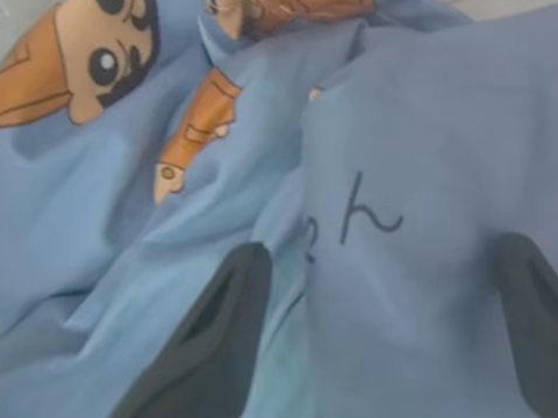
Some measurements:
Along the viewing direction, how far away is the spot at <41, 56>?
15.1 cm from the camera.
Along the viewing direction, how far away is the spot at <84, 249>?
15.1 cm from the camera.
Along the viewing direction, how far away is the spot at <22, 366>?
15.0 cm from the camera.
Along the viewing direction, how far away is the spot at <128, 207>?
14.9 cm from the camera.
